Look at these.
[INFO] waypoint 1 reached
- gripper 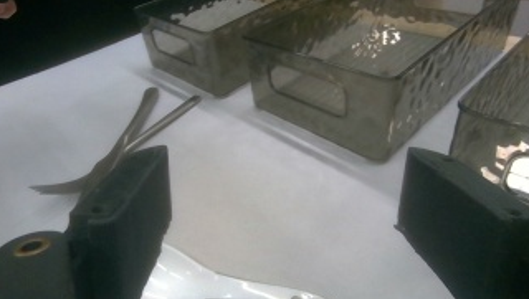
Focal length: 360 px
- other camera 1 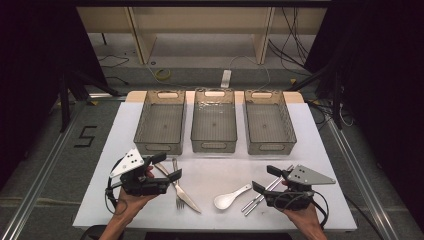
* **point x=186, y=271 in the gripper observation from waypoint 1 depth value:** 22.7 centimeters.
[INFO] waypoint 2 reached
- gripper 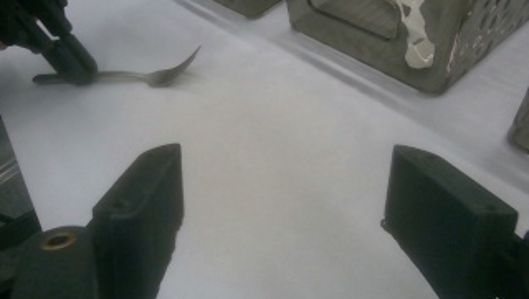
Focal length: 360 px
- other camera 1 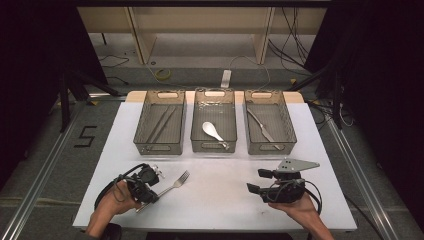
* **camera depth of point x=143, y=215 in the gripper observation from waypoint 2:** 6.8 centimeters.
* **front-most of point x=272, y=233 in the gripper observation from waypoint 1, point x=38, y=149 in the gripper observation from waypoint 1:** Point x=272, y=233 in the gripper observation from waypoint 1.
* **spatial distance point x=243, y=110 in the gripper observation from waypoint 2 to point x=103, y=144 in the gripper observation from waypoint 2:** 11.3 centimeters.
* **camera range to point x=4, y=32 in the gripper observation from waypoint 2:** 26.8 centimeters.
